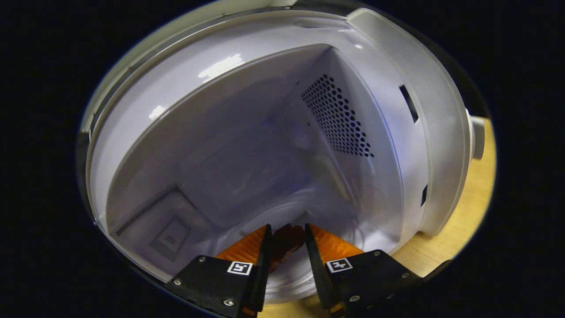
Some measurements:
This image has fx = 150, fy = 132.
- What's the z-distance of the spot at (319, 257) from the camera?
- 7.0 cm.
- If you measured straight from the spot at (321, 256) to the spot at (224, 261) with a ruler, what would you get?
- 6.2 cm.
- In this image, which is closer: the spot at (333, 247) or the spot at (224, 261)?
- The spot at (224, 261).
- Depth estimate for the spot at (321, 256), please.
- 7.1 cm.
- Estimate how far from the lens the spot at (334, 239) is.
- 9.3 cm.
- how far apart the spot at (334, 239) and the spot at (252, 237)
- 6.8 cm.
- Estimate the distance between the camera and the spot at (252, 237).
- 10.0 cm.
